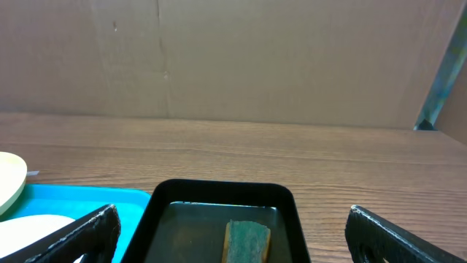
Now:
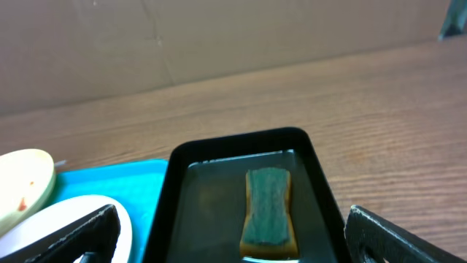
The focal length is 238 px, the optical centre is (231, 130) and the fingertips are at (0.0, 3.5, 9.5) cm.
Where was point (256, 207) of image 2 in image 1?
[233, 260]
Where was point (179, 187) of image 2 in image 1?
[156, 224]
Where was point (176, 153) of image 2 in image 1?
[161, 187]
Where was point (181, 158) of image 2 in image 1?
[165, 194]
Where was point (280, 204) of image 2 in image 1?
[257, 262]
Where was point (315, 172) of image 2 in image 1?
[295, 234]
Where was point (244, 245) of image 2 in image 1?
out of view
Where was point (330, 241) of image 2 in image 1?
out of view
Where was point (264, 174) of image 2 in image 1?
[245, 227]
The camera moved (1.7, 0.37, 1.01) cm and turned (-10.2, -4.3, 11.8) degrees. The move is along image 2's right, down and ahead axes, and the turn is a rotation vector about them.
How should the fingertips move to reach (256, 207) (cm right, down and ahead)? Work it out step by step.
Same point in image 1: (233, 260)
Lens distortion: small
Without the rotation = (233, 260) rotated by (10.2, 4.3, -11.8) degrees = (271, 206)
Parallax in x = 271 - 256 = 15 px
Pixels from centre = 271 - 231 = 40 px
Depth = (focal length * move right - pixels from centre * move ahead) / parallax = (238 * 1.7 - 40 * 1.01) / 15 = (404.6 - 40.4) / 15 = 364.2 / 15 = 24.3 cm
Right of the camera = (x - centre x) * depth / focal length = (256 - 231) * 24.3 / 238 = 2.6 cm
Down from the camera = (y - centre y) * depth / focal length = (207 - 130) * 24.3 / 238 = 7.9 cm
Offset = (right, down, depth) - fingertips = (2.6, 7.9, 24.3) - (0.0, 3.5, 9.5) = (2.6, 4.4, 14.8) cm
Is that point where the fingertips would close? no
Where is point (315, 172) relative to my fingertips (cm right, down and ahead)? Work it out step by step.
Same point in image 1: (295, 234)
Lens distortion: small
Without the rotation = (295, 234) rotated by (10.2, 4.3, -11.8) degrees = (326, 173)
Parallax in x = 326 - 315 = 11 px
Pixels from centre = 326 - 231 = 95 px
Depth = (focal length * move right - pixels from centre * move ahead) / parallax = (238 * 1.7 - 95 * 1.01) / 11 = (404.6 - 95.95) / 11 = 308.65 / 11 = 28.1 cm
Right of the camera = (x - centre x) * depth / focal length = (315 - 231) * 28.1 / 238 = 9.9 cm
Down from the camera = (y - centre y) * depth / focal length = (172 - 130) * 28.1 / 238 = 5.0 cm
Offset = (right, down, depth) - fingertips = (9.9, 5.0, 28.1) - (0.0, 3.5, 9.5) = (9.9, 1.5, 18.6) cm
Is that point where the fingertips would close? no
